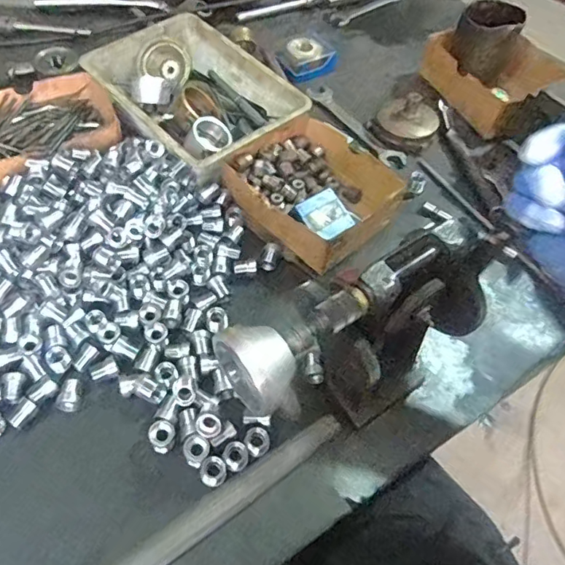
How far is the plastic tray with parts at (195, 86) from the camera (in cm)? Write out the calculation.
Opposite edges: (79, 61), (310, 108)
Physical size ≈ 29.2 cm
Size in pixels = √((310 − 79)² + (108 − 61)²) = 236 px
Focal length ≈ 510 px
Distance = focal length × physical size ÷ size in pixels = 510 × 29.2 ÷ 236 = 63.1 cm
